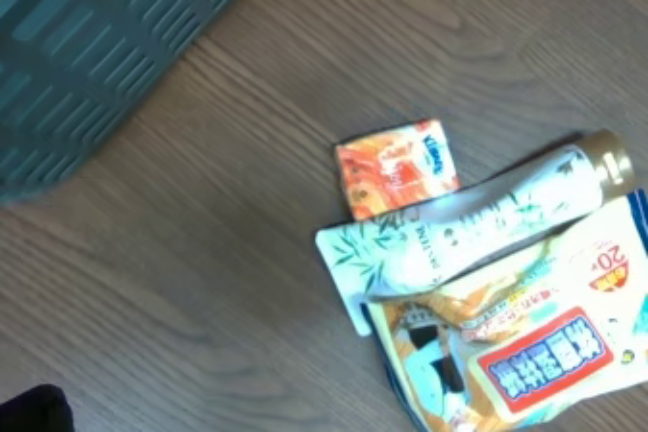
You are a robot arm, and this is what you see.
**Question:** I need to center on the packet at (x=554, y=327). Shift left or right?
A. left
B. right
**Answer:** B

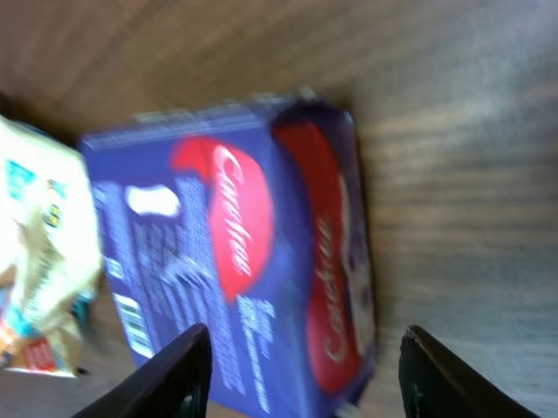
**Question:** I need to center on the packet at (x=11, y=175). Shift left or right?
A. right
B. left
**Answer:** B

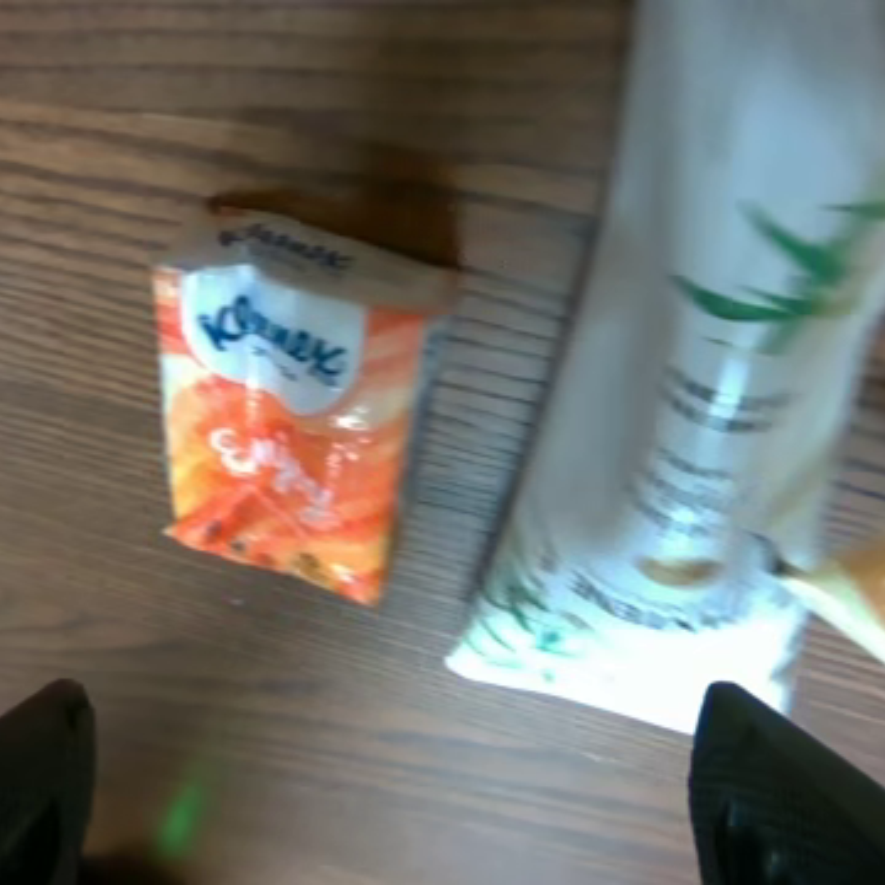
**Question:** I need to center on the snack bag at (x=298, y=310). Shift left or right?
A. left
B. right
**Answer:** A

